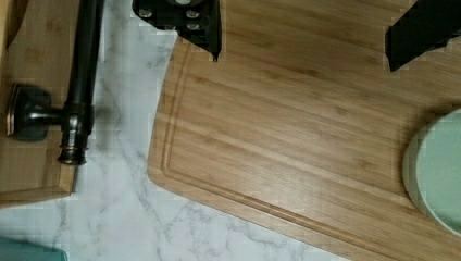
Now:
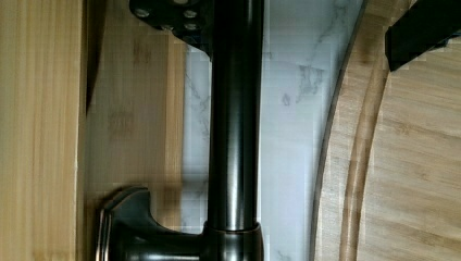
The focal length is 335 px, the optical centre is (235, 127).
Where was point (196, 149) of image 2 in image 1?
[95, 90]
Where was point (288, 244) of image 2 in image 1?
[142, 147]
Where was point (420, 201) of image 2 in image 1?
[206, 120]
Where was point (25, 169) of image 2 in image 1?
out of view
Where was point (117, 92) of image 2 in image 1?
[33, 40]
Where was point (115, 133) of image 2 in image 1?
[30, 57]
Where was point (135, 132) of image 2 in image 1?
[44, 63]
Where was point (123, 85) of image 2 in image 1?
[37, 37]
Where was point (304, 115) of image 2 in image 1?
[157, 73]
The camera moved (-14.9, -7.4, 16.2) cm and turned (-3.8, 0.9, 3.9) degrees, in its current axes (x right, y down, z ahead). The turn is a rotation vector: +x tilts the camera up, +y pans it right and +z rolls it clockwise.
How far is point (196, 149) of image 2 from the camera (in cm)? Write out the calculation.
In image 1: (95, 90)
Lens distortion: small
With the camera's turn undone = (95, 90) rotated by (3.8, -0.9, -3.9) degrees = (85, 77)
Disparity in x = 85 - 196 = -111 px
Pixels from centre = 85 - 235 = -150 px
Depth = (focal length · move right - pixels from centre · move ahead) / disparity = (335 · (-14.9) - (-150) · 16.2) / (-111) = (-4991.5 - (-2430)) / (-111) = -2561.5 / (-111) = 23.1 cm
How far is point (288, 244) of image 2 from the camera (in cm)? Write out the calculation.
In image 1: (142, 147)
Lens distortion: small
With the camera's turn undone = (142, 147) rotated by (3.8, -0.9, -3.9) degrees = (137, 131)
Disparity in x = 137 - 288 = -151 px
Pixels from centre = 137 - 235 = -98 px
Depth = (focal length · move right - pixels from centre · move ahead) / disparity = (335 · (-14.9) - (-98) · 16.2) / (-151) = (-4991.5 - (-1587.6)) / (-151) = -3403.9 / (-151) = 22.5 cm
